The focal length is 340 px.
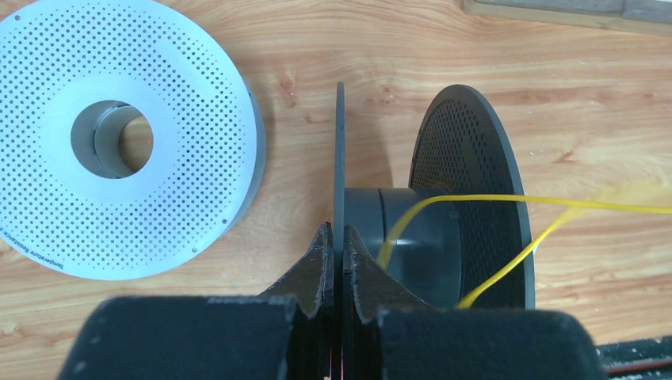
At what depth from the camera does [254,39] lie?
0.998 feet

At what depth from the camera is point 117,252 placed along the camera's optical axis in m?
0.240

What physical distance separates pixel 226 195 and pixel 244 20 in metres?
0.164

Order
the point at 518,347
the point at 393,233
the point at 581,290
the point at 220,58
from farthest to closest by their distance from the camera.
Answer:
the point at 581,290, the point at 220,58, the point at 393,233, the point at 518,347

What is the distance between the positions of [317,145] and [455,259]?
18.9 centimetres

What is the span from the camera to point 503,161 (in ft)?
0.419

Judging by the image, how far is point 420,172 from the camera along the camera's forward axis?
22.3 centimetres

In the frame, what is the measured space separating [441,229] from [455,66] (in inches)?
8.64

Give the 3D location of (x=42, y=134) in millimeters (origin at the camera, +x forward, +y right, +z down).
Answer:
(230, -204, -40)

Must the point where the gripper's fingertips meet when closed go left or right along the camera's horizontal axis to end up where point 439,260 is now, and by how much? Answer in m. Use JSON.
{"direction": "right", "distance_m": 0.047}

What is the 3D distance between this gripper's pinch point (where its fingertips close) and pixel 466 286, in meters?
0.062

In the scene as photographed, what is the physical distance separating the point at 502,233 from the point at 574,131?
0.950 feet

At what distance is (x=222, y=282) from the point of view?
315mm

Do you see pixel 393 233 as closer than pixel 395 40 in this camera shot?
Yes

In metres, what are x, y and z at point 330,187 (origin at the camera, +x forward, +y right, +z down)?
(0.320, -0.011, -0.006)

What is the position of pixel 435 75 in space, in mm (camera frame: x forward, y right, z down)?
(324, 88, -112)

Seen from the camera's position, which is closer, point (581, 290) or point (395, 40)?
point (395, 40)

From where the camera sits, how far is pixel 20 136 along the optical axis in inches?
8.99

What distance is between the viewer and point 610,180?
35.1cm

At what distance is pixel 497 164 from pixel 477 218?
1.02 inches

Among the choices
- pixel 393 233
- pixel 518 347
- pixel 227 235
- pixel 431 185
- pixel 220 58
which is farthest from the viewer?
pixel 227 235

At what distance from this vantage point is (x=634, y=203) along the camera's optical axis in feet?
1.170

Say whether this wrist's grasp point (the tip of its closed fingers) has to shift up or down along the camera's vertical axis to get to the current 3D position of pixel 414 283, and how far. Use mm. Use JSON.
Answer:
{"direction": "down", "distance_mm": 26}

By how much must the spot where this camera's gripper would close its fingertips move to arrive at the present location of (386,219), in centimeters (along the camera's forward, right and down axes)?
(2.4, 2.4, -0.4)

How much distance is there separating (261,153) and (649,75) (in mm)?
397

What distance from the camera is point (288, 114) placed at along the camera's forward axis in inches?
12.28

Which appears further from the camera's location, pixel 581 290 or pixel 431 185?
pixel 581 290
